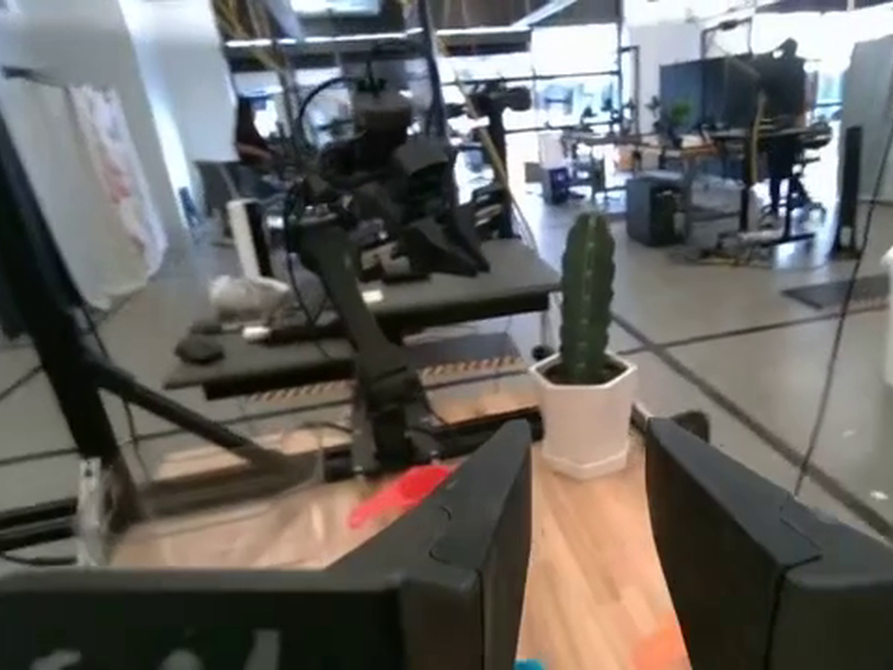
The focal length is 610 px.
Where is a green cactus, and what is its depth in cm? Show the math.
Location: (585, 373)
Edges: (579, 384), (596, 212)
Size in the image = √((596 − 579)² + (384 − 212)²) = 173 px
Actual size ≈ 22.8 cm
Depth = focal length × actual size / size in the image = 610 × 22.8 / 173 = 80.4 cm
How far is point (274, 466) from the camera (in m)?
0.849
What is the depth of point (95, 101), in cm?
427.7
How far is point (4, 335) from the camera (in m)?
4.016
